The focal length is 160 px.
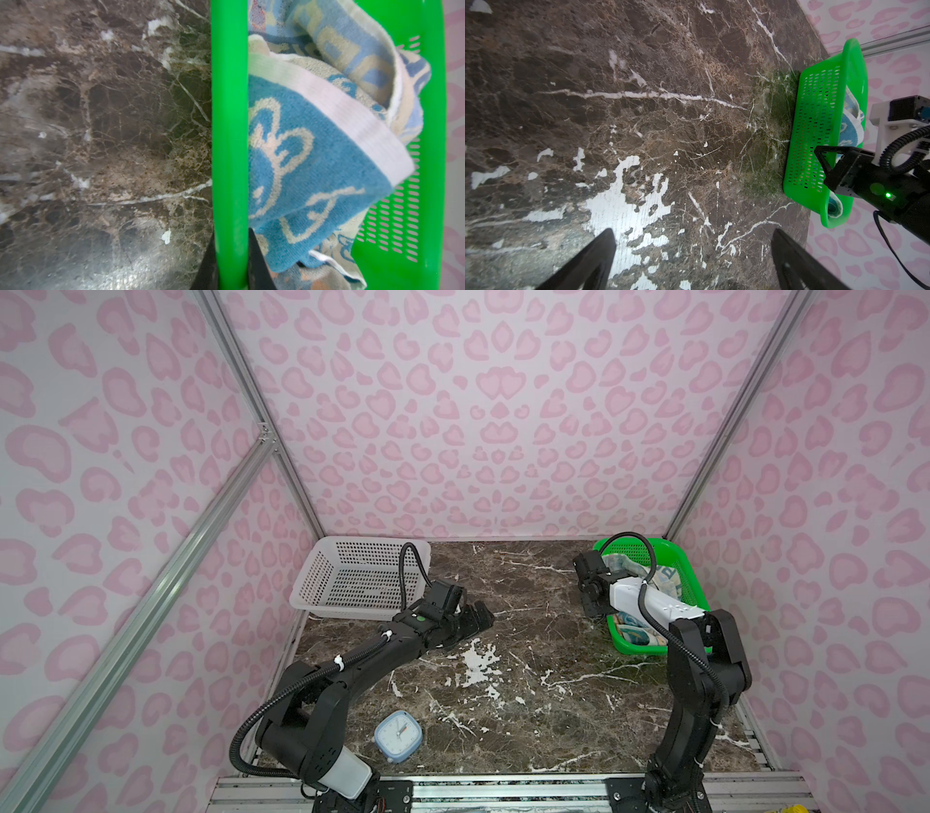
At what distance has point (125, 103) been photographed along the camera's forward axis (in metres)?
0.131

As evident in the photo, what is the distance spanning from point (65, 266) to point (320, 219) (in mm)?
177

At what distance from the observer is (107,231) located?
127mm

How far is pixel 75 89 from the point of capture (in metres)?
0.118

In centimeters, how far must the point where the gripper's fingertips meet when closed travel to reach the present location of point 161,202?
7.9

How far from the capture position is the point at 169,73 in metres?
0.145

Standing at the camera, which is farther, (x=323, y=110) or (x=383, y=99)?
(x=383, y=99)

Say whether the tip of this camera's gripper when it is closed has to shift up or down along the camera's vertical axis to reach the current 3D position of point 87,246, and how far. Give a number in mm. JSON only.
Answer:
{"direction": "down", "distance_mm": 20}

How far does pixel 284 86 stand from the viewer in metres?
0.079

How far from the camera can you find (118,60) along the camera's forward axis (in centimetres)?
12.9

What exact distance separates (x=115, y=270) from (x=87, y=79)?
0.141 meters

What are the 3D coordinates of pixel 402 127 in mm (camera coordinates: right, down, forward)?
(123, -12, 117)

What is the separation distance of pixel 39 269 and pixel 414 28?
1.220 ft

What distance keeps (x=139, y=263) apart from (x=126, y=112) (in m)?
0.119

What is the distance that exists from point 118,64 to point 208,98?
0.077 meters

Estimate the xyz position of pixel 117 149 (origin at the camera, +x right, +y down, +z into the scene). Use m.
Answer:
(-0.090, 0.003, 0.130)

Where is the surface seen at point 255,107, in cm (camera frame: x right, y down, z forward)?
(1.2, -1.8, 8.2)

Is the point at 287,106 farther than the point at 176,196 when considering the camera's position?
No

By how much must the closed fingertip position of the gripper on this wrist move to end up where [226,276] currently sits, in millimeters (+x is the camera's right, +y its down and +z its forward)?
(-1, -2, -30)

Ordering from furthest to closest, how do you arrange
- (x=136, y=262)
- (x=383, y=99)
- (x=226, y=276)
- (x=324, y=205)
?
(x=136, y=262), (x=383, y=99), (x=324, y=205), (x=226, y=276)

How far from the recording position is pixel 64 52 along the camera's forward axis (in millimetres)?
115

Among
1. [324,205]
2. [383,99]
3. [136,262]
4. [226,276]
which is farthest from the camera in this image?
[136,262]

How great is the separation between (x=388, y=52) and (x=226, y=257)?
0.152m

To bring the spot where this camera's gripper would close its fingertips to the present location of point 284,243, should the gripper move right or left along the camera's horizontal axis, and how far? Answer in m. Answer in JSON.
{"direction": "right", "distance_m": 0.034}

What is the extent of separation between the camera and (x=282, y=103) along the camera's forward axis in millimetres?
79

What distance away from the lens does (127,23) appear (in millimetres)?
131

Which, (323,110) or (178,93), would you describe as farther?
(178,93)
